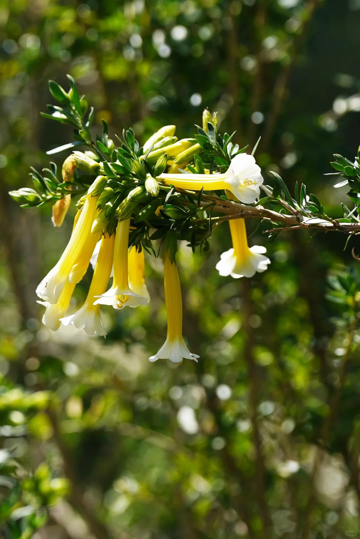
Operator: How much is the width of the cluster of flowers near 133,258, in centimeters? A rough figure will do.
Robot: 14cm
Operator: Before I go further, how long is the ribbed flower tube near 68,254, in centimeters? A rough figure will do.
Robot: 7cm
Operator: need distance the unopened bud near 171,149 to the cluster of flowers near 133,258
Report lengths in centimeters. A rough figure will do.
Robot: 8cm
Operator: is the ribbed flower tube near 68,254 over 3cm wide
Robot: no
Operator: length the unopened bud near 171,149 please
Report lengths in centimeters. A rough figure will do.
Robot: 3cm
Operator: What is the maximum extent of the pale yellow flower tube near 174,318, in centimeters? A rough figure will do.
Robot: 7cm
